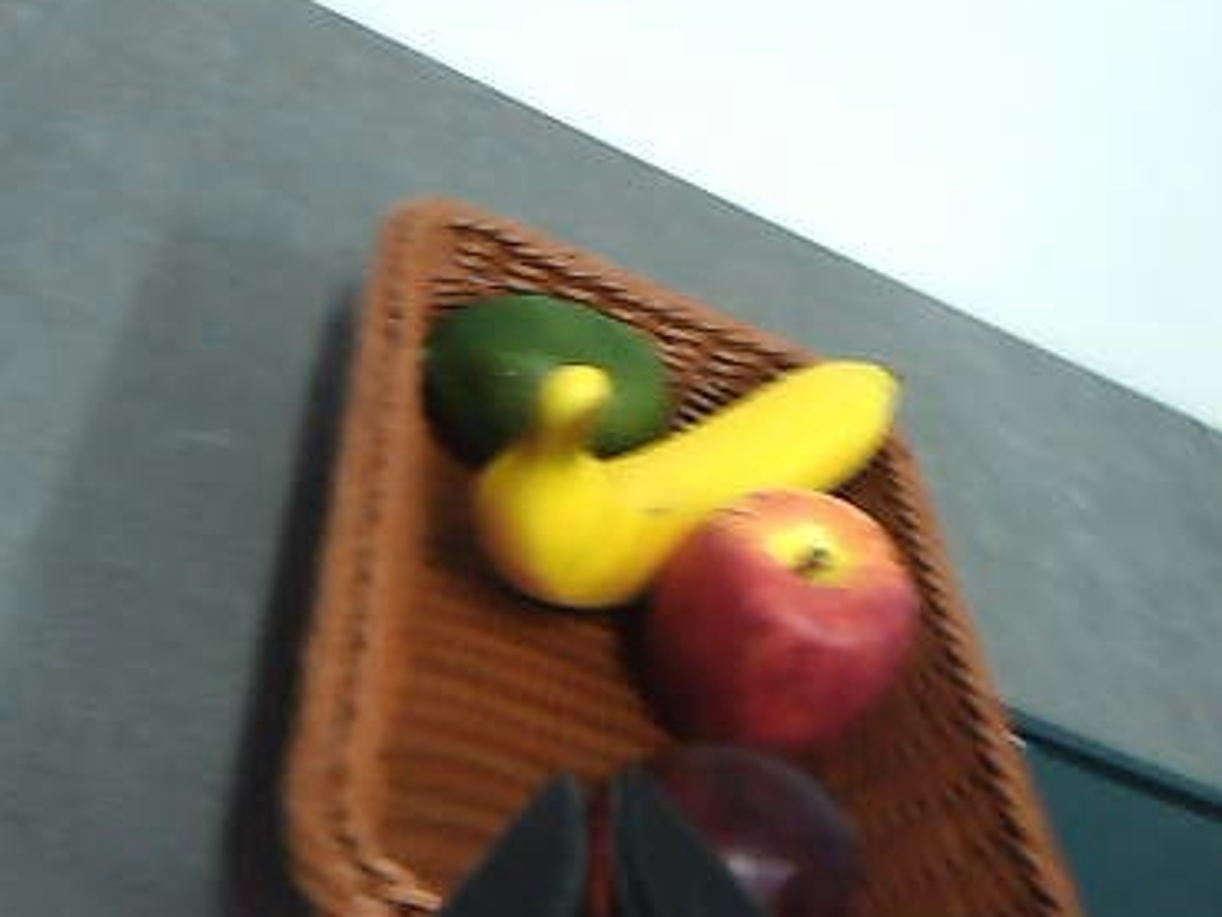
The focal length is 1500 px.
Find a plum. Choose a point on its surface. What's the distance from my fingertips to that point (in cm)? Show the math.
Where the fingertips would meet: pixel (611, 819), depth: about 12.3 cm
Plum: pixel (768, 832), depth: about 32.1 cm
Forward = object depth - fingertip depth = 32.1 - 12.3 = 19.8 cm
Right of the fingertips: about 3.5 cm
Down from the fingertips: about 5.0 cm
Straight-line distance = sqrt(forward^2 + right^2 + down^2) = sqrt(19.8^2 + 3.5^2 + 5.0^2) = 20.7 cm
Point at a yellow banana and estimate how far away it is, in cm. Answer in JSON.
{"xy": [662, 493], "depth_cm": 43.1}
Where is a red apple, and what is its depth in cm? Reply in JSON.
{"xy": [775, 619], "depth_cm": 38.5}
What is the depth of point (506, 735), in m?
0.390
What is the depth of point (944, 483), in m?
0.662
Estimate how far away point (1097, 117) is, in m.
0.781
